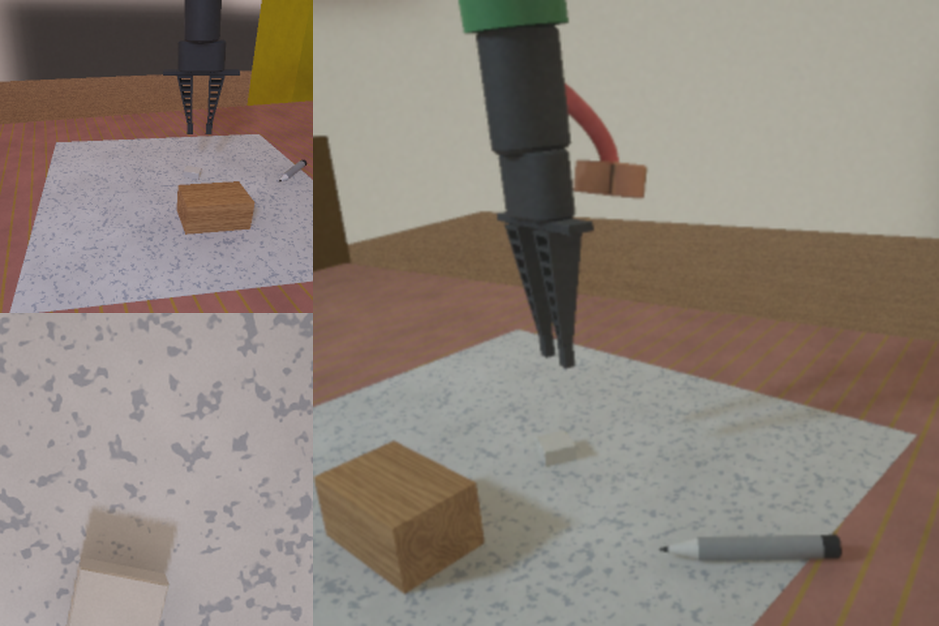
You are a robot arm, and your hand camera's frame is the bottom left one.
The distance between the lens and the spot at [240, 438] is nineteen centimetres.
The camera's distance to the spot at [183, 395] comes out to eighteen centimetres.
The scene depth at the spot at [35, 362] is eighteen centimetres.
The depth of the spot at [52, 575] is eighteen centimetres.
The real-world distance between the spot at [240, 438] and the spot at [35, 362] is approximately six centimetres.
